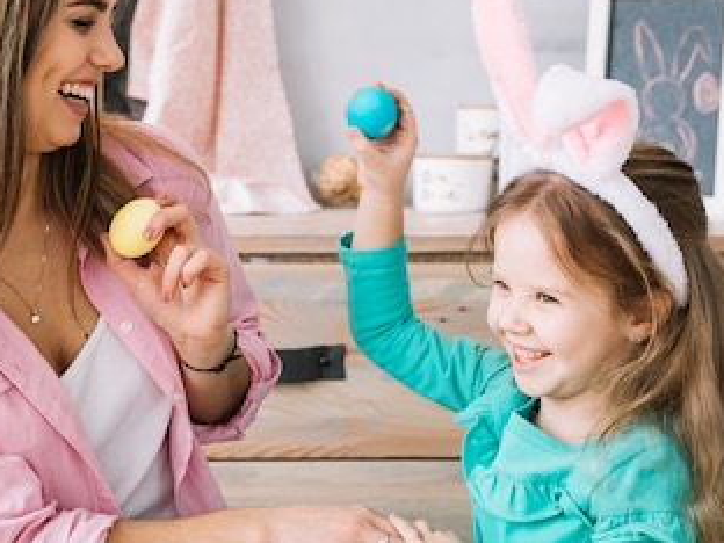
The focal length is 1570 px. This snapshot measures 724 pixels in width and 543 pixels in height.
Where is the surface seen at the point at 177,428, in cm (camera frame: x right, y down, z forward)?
(-19, 16, 161)

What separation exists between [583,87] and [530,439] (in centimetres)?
39

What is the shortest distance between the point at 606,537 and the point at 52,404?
0.53 metres

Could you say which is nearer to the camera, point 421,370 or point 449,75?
point 421,370

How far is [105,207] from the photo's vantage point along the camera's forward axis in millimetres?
1644

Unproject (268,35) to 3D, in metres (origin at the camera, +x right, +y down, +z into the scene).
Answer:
(-0.16, -0.39, 2.60)

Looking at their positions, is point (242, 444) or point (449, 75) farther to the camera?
point (449, 75)

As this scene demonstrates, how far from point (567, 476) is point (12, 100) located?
2.11ft

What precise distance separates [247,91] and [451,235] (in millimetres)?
532

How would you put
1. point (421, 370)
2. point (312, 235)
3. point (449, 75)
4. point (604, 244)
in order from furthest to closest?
point (449, 75) → point (312, 235) → point (421, 370) → point (604, 244)

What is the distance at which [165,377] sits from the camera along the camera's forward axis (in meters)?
1.60

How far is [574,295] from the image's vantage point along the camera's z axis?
154cm

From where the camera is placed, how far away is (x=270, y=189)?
2.56m

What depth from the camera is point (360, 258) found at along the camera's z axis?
5.91 ft

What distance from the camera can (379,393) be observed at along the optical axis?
7.35ft

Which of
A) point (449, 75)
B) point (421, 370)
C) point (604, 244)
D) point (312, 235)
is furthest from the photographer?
point (449, 75)

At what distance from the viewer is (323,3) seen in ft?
8.91

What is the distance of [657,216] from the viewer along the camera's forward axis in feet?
4.95

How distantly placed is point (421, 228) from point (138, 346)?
0.79 m

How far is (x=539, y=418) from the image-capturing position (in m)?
1.65

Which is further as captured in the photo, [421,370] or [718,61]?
[718,61]

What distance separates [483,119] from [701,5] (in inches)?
15.3

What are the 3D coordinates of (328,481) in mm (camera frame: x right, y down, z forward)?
(-48, 299, 2239)
